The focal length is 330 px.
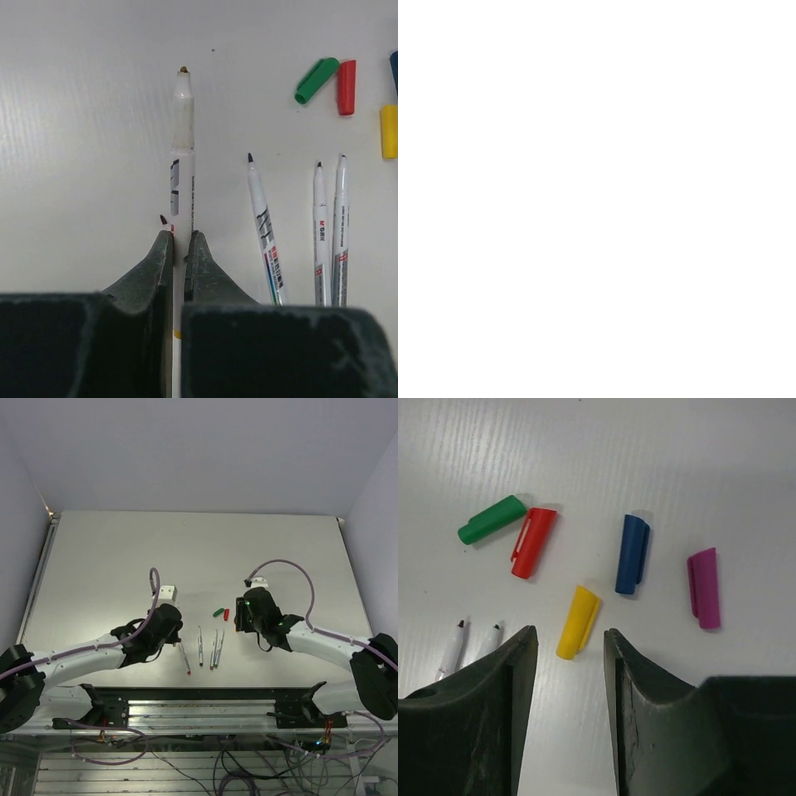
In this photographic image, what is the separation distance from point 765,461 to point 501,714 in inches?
6.80

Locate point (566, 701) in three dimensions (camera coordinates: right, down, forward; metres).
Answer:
(-0.018, 0.061, 0.191)

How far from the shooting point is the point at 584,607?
0.588ft

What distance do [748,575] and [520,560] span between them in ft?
0.403

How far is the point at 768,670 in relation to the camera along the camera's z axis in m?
0.178

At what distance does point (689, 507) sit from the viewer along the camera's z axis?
0.576 feet

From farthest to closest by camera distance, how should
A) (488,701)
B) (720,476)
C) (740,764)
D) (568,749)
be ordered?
(568,749) → (720,476) → (488,701) → (740,764)

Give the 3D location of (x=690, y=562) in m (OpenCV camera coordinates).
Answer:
(0.049, -0.018, 0.174)

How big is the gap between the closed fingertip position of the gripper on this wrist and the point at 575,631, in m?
0.032

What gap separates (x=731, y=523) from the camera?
0.174m

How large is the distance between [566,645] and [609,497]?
85 mm

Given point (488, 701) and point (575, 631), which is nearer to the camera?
point (488, 701)

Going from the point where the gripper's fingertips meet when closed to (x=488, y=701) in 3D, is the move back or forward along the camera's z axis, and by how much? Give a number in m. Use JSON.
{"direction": "back", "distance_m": 0.074}

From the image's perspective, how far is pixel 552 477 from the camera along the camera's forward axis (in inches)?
7.16

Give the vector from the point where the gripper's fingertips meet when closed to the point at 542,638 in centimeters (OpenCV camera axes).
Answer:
(-2.2, 0.9, 4.0)

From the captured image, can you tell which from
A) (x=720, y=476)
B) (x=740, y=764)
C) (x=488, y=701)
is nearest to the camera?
(x=740, y=764)

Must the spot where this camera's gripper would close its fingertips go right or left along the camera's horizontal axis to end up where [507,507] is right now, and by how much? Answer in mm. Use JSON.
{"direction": "left", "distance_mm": 40}

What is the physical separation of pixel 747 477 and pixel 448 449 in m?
0.169

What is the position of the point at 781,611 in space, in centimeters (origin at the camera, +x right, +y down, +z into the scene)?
(9.7, 0.8, 17.5)

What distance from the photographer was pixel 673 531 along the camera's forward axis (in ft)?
0.582

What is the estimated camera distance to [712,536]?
0.576 feet

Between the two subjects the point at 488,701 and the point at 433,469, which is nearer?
the point at 488,701

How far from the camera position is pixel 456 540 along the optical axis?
0.191 meters

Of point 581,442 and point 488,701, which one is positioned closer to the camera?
point 488,701

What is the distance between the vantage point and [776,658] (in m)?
0.177

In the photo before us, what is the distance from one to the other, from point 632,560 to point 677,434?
0.233 ft

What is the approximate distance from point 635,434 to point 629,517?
0.047m
